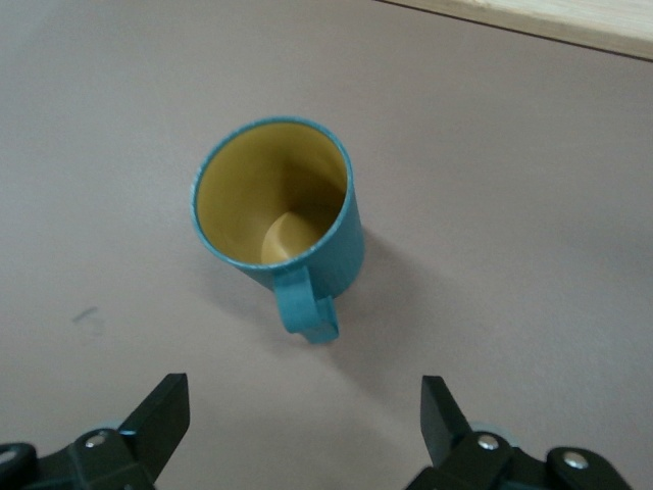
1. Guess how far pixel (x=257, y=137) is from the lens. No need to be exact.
Around 8 inches.
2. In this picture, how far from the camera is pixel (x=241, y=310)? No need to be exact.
Around 11 inches.
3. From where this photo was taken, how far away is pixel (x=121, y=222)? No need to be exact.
Around 13 inches.
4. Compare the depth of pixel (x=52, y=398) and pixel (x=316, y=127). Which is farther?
Pixel (x=52, y=398).
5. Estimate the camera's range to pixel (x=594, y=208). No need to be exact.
Around 10 inches.
